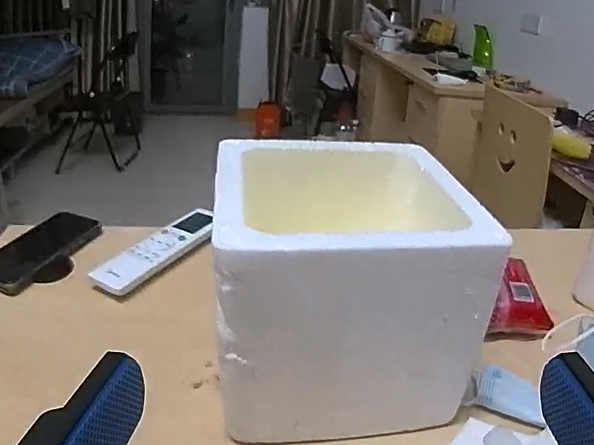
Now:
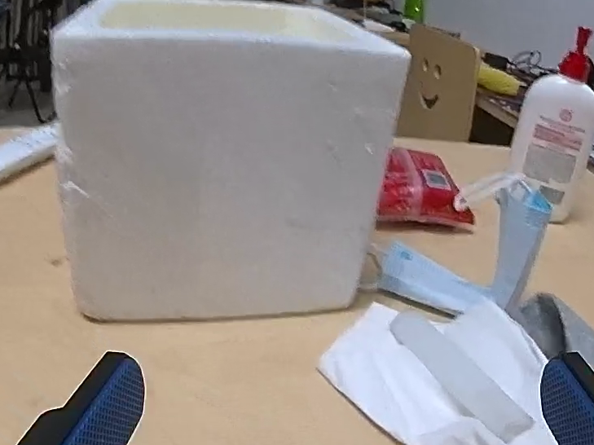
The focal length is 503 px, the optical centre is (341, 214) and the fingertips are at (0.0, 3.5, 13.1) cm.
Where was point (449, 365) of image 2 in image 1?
out of view
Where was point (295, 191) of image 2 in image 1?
[416, 351]
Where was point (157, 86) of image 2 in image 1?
[310, 283]
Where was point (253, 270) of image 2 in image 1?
[377, 406]
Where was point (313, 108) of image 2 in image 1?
[434, 291]
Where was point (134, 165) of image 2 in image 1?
[287, 340]
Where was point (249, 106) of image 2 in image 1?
[383, 293]
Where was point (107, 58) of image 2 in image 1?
[266, 266]
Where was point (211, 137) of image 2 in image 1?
[351, 318]
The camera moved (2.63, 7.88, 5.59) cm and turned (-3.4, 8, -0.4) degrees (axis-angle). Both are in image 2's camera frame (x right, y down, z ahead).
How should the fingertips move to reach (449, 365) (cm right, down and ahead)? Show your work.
Same point in image 1: out of view, so can't triangulate
Depth ≈ 25.8 cm
Right of the camera ≈ 5.9 cm
Down from the camera ≈ 8.2 cm
From the fingertips = (right, down, depth) - fingertips = (5.9, 8.2, 25.8) - (0.0, 3.5, 13.1) = (5.9, 4.7, 12.7) cm
Would closing now pinch that exact spot? no
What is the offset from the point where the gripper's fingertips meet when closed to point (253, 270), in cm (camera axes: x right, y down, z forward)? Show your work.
Same point in image 1: (377, 406)
Lens distortion: too large to triangulate
Depth ≈ 27.1 cm
Right of the camera = (x - centre x) * depth / focal length = (253 - 341) * 27.1 / 503 = -4.7 cm
Down from the camera = (y - centre y) * depth / focal length = (270 - 214) * 27.1 / 503 = 3.0 cm
From the fingertips = (right, down, depth) - fingertips = (-4.7, 3.0, 27.1) - (0.0, 3.5, 13.1) = (-4.7, -0.5, 14.0) cm
Would closing now pinch that exact spot? no
